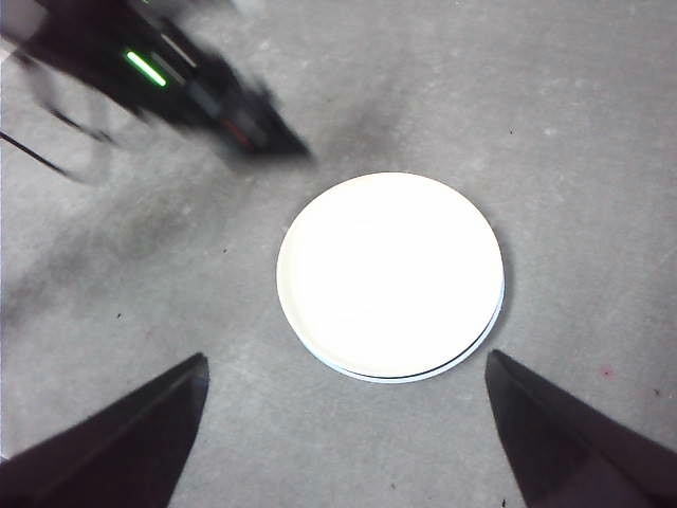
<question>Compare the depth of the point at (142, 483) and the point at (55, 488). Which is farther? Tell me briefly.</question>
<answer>The point at (142, 483), I'd say.</answer>
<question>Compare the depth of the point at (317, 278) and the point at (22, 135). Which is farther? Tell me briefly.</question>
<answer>The point at (22, 135), I'd say.</answer>
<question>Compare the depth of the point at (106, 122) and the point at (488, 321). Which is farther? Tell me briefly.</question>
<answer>The point at (106, 122), I'd say.</answer>
